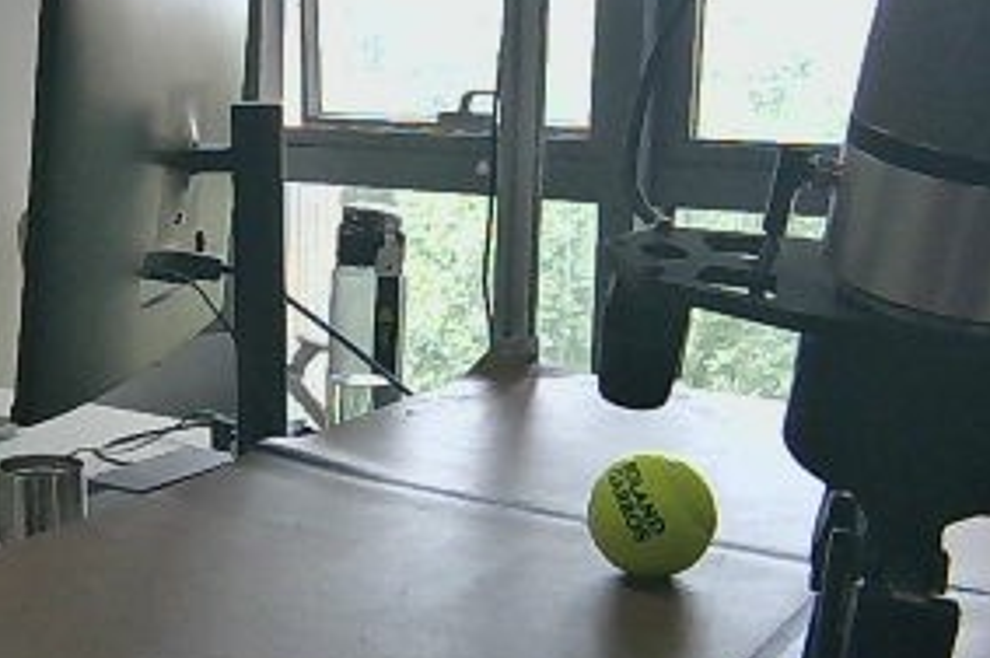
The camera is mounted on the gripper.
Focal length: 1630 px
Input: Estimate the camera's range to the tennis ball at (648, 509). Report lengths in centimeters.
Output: Around 86.3 cm
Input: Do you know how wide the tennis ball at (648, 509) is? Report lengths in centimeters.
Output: Around 6.6 cm
